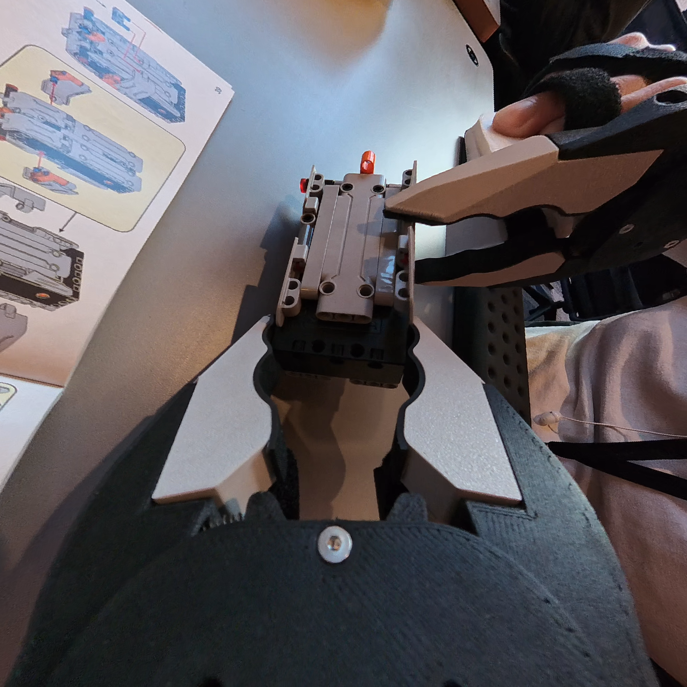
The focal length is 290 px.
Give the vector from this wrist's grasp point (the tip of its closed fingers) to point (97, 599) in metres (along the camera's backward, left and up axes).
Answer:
(0.105, 0.040, -0.056)

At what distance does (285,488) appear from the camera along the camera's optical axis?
137 mm

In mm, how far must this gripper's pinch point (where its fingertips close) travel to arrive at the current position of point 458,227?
102

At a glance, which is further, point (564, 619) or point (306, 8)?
point (306, 8)

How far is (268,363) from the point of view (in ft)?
0.338

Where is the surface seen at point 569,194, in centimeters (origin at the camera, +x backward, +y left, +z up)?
(-12.0, -9.4, 6.2)

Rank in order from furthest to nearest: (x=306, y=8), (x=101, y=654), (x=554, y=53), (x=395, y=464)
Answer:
(x=554, y=53)
(x=306, y=8)
(x=395, y=464)
(x=101, y=654)

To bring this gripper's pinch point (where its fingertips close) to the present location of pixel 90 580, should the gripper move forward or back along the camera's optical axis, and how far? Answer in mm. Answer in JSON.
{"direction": "back", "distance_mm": 103}

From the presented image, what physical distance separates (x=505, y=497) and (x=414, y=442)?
0.021 metres

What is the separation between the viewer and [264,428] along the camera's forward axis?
76 millimetres

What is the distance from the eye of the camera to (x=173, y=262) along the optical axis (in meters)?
0.131

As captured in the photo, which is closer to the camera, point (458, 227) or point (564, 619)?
point (564, 619)

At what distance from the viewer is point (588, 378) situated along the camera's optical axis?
0.968 ft

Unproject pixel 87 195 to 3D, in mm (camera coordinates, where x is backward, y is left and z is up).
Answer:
(-112, 100, 58)

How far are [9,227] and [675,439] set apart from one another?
1.367 feet

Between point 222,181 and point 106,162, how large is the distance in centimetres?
4.9

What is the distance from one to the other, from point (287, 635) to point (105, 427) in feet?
0.334

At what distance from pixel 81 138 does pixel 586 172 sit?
7.97 inches

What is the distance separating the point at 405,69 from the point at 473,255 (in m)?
0.284

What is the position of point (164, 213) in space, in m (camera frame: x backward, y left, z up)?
(-0.131, 0.082, 0.059)

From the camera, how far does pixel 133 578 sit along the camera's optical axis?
5.0cm

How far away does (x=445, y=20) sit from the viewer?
422 mm

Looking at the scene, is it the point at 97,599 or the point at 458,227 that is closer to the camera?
the point at 97,599

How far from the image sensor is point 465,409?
8.1cm

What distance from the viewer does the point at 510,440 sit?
7.3cm

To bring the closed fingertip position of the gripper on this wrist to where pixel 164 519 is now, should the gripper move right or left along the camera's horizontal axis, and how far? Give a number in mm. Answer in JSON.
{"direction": "left", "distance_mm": 35}

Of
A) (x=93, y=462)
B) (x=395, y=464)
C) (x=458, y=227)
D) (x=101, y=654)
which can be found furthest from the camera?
(x=458, y=227)
